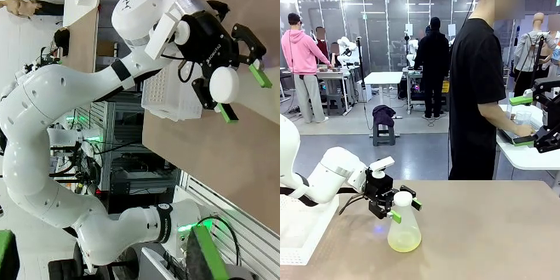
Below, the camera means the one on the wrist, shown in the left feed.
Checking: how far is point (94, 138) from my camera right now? ~1.95 metres
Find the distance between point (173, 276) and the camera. ~1.04 metres
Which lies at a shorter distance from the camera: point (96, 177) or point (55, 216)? Point (55, 216)
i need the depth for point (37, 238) ~3.93 metres
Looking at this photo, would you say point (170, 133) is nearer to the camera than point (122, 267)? Yes
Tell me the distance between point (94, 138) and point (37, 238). ~2.65 metres
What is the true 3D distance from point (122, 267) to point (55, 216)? ~2.75 metres
